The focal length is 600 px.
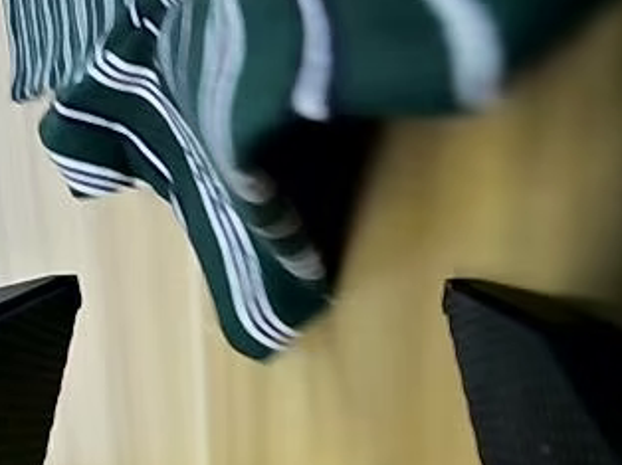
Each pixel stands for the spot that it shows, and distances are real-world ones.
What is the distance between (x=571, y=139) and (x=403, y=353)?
0.051m

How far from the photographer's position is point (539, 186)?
0.096m

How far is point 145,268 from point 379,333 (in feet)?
0.413

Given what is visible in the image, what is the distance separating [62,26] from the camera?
258 mm

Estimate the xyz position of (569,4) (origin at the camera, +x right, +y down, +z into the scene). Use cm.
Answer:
(3.3, -2.9, 8.1)

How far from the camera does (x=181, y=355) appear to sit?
0.208m

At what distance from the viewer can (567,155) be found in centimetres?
9.3

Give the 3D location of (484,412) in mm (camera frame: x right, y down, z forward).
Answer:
(24, 25, 86)

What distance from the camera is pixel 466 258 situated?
107mm

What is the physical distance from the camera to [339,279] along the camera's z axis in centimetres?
13.2

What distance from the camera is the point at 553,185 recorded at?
0.310 ft

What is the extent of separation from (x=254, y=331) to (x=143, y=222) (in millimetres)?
89

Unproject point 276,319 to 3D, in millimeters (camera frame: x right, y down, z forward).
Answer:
(-8, 21, 140)

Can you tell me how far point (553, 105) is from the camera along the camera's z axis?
93 mm

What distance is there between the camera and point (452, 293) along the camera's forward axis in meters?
0.103

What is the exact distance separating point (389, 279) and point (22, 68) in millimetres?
306
